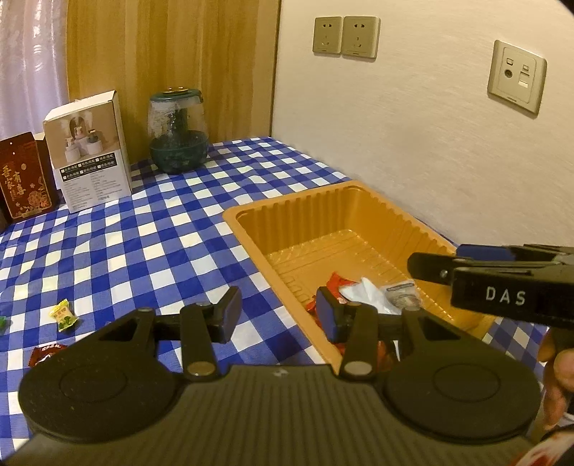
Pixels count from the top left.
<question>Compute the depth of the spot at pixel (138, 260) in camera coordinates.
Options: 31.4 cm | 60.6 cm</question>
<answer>31.4 cm</answer>
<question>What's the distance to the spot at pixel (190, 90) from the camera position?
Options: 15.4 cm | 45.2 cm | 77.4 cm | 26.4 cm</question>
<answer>45.2 cm</answer>
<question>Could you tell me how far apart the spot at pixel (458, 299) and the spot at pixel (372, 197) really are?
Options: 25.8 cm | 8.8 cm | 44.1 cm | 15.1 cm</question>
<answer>25.8 cm</answer>
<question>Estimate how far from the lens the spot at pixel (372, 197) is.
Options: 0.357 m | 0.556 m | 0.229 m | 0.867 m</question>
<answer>0.357 m</answer>
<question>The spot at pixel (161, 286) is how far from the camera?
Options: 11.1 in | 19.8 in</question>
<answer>11.1 in</answer>
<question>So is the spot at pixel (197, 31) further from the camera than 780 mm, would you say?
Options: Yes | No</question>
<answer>No</answer>
